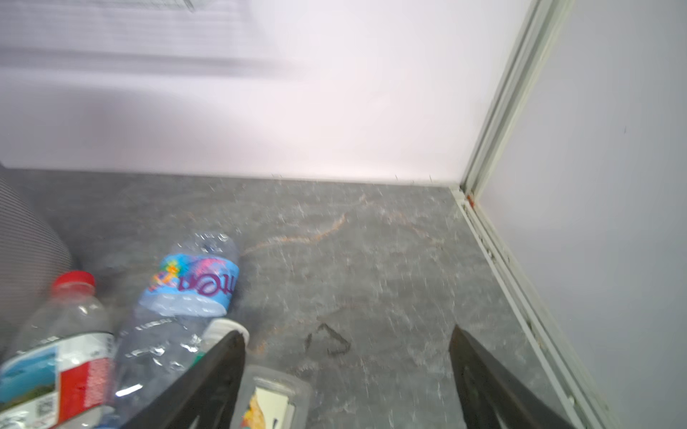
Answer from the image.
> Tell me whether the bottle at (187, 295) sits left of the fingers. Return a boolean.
true
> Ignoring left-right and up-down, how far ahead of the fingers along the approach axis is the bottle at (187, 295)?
0.122 metres
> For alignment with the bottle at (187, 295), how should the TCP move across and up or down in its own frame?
0.166 metres left / 0.100 metres down
